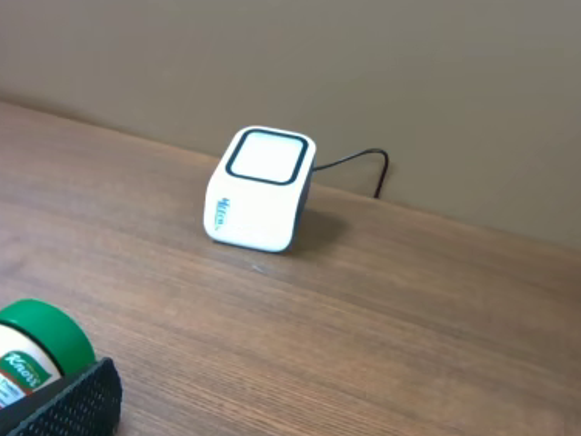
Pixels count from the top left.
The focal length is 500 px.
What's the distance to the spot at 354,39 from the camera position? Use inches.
about 22.9 in
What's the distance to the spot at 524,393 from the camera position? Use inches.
about 14.1 in
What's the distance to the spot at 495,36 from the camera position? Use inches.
about 20.3 in
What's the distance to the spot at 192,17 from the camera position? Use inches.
about 25.7 in
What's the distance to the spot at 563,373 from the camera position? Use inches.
about 15.0 in
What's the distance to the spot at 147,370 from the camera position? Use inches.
about 14.1 in
